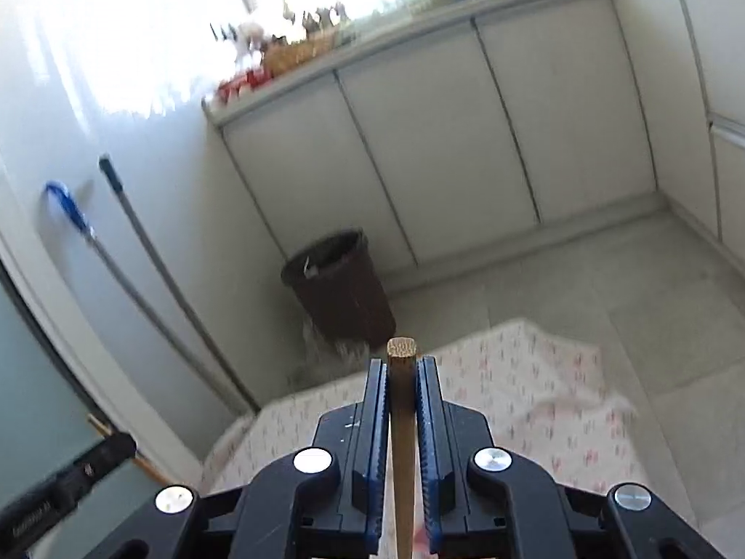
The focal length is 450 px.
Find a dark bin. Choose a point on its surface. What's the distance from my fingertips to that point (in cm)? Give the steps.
Where the fingertips would meet: at (406, 388), depth ≈ 12.9 cm
Dark bin: at (331, 278), depth ≈ 111.8 cm
Ahead = object depth - fingertip depth = 111.8 - 12.9 = 98.9 cm
Right of the fingertips ≈ -18.0 cm
Down from the fingertips ≈ -0.4 cm
Straight-line distance = sqrt(ahead^2 + right^2 + down^2) = sqrt(98.9^2 + (-18.0)^2 + (-0.4)^2) = 100.5 cm
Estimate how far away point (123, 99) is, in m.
0.859
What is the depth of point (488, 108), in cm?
116.4
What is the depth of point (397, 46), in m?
1.101
